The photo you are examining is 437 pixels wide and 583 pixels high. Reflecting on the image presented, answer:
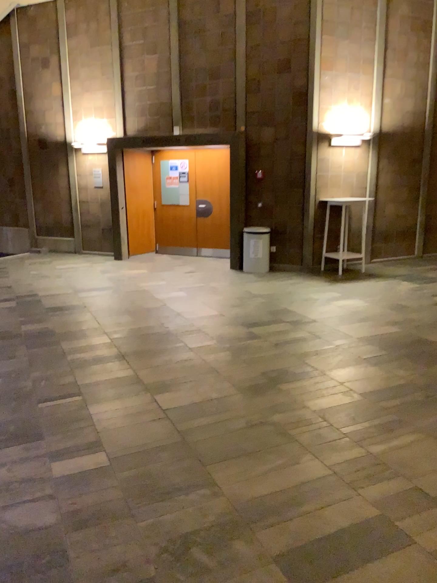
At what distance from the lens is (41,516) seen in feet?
7.34

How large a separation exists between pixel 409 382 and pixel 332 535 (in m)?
1.86

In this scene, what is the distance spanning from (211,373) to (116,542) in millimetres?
1897

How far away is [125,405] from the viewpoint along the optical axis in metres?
3.34

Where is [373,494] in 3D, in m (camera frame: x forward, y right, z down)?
(2.38, 0.76, 1.03)

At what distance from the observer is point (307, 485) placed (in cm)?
245

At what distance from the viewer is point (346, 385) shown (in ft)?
11.9

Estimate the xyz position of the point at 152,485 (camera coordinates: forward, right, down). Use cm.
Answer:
(247, -33, 102)

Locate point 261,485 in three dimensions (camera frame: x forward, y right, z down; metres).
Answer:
(2.46, 0.22, 1.02)

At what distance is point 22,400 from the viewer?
3420 millimetres

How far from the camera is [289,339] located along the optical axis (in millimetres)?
4633

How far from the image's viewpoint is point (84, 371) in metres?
3.93

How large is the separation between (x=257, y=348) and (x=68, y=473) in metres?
2.23

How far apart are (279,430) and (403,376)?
4.40ft

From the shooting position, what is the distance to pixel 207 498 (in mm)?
2357

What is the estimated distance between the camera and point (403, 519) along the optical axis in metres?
2.20

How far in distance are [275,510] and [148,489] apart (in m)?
0.64
